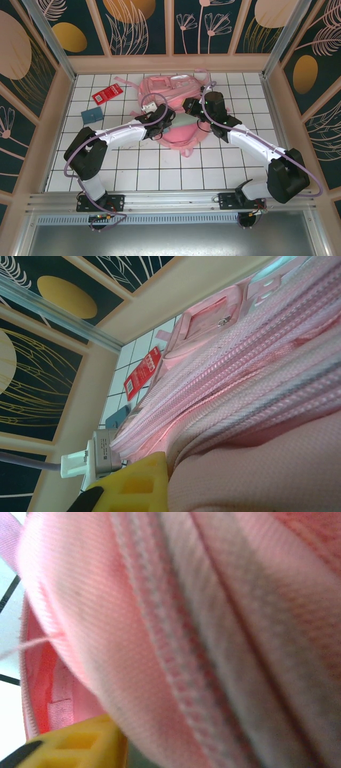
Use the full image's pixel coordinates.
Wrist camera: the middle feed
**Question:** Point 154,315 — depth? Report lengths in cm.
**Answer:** 64.4

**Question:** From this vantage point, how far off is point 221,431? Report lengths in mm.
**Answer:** 86

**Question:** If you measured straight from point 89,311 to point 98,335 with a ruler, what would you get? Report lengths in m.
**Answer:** 0.113

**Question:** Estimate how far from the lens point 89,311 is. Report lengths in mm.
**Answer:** 684

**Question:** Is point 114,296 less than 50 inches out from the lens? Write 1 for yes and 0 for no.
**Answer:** 1

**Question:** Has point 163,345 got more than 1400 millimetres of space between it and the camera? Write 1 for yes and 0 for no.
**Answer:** 0

